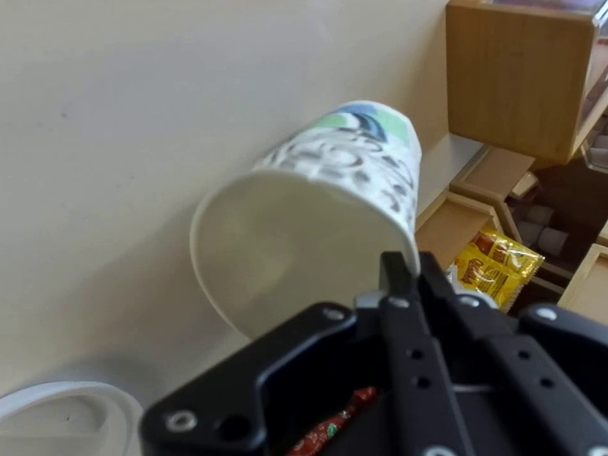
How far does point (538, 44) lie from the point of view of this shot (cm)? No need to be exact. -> About 29 cm.
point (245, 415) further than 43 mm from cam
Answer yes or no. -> yes
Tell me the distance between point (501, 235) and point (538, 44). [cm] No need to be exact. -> Around 16 cm.
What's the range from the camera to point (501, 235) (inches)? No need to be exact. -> Roughly 15 in.
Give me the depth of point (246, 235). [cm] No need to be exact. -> It's roughly 20 cm from the lens.
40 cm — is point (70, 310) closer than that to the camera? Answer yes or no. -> yes
